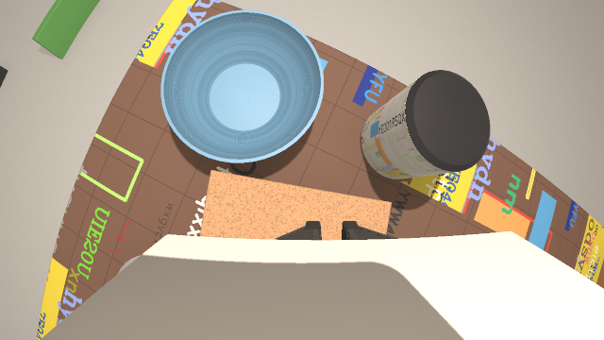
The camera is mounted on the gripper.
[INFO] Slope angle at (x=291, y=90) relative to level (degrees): 45
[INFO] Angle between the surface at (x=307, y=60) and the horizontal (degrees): 62
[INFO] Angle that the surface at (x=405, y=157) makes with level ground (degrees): 90
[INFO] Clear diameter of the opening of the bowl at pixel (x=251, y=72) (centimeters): 13.1
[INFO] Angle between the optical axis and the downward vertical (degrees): 8
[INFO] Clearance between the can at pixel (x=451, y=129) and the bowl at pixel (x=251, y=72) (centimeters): 5.0
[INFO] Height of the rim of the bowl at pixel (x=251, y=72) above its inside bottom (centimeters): 4.4
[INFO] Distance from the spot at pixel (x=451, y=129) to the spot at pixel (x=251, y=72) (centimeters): 19.0
